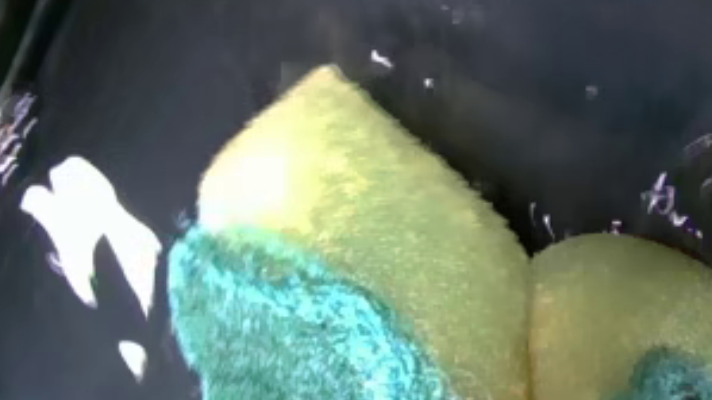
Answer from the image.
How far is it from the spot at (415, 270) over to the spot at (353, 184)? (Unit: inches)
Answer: 0.5in.
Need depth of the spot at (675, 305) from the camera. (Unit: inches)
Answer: 3.3in.
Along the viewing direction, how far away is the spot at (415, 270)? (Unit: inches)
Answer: 3.2in.
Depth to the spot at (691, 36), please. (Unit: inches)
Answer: 3.4in.
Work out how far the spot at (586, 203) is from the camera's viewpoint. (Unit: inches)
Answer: 3.8in.
